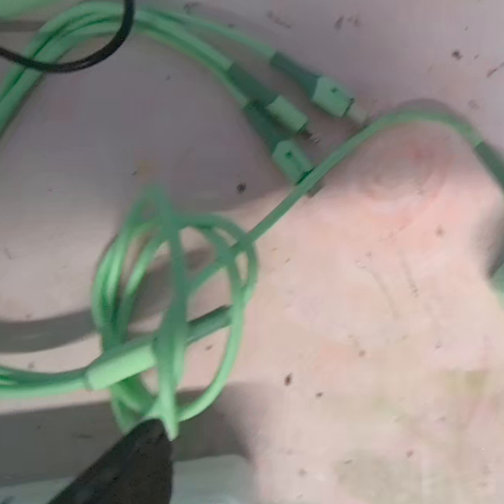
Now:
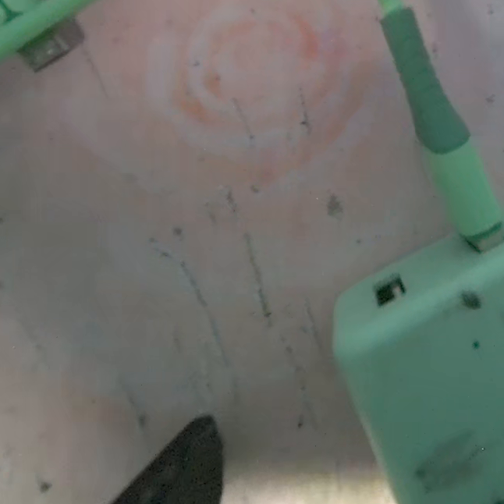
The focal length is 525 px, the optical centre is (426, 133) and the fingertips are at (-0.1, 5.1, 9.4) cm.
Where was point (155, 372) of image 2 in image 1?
[365, 327]
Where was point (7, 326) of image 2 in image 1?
[294, 313]
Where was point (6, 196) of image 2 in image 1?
[289, 248]
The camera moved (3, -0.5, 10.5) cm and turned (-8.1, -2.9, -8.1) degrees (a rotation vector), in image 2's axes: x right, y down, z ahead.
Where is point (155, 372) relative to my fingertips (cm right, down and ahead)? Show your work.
Match in image 1: (365, 327)
Lens distortion: small
Corrected for the turn = (365, 327) rotated by (8.1, 2.9, 8.1) degrees = (373, 238)
Shift in x = 373 - 155 = 218 px
Pixels from centre = 373 - 426 = -53 px
Depth = (focal length * move right - pixels from centre * move ahead) / shift = (525 * 3 - (-53) * 10.5) / 218 = (1575 - (-556.5)) / 218 = 2131.5 / 218 = 9.8 cm
Right of the camera ~ -5.0 cm
Down from the camera ~ 4.1 cm
Offset = (right, down, depth) - fingertips = (-5.0, 4.1, 9.8) - (-0.1, 5.1, 9.4) = (-4.9, -1.0, 0.4) cm
Between the fingers? maybe
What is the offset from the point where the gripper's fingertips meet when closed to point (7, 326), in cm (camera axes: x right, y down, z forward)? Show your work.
Match in image 1: (294, 313)
Lens distortion: small
Corrected for the turn = (294, 313) rotated by (8.1, 2.9, 8.1) degrees = (308, 215)
Shift in x = 308 - 7 = 301 px
Pixels from centre = 308 - 426 = -118 px
Depth = (focal length * move right - pixels from centre * move ahead) / shift = (525 * 3 - (-118) * 10.5) / 301 = (1575 - (-1239)) / 301 = 2814 / 301 = 9.3 cm
Right of the camera ~ -7.4 cm
Down from the camera ~ 3.2 cm
Offset = (right, down, depth) - fingertips = (-7.4, 3.2, 9.3) - (-0.1, 5.1, 9.4) = (-7.3, -1.9, -0.1) cm
Between the fingers? no
